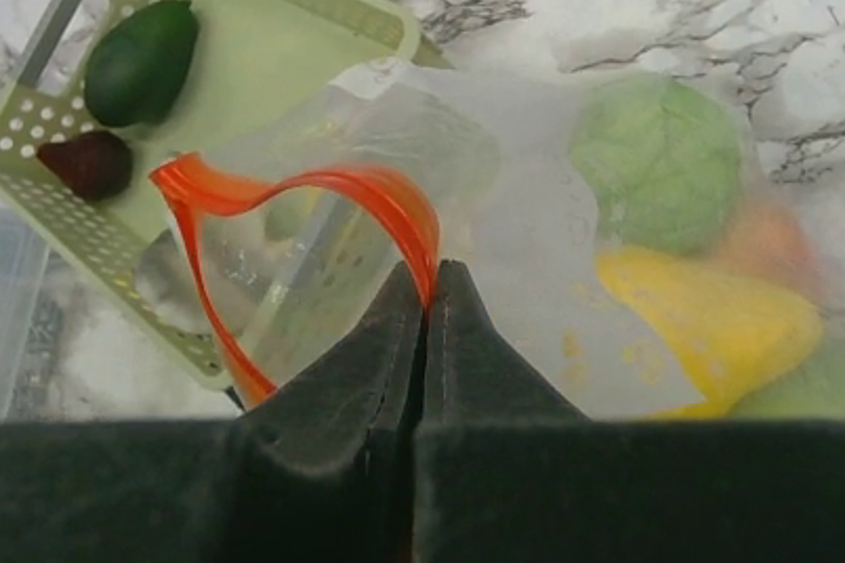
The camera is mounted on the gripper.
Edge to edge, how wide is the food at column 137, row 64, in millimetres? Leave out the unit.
69
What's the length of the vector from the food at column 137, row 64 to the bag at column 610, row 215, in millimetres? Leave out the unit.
354
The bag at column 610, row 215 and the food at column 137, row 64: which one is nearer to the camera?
bag
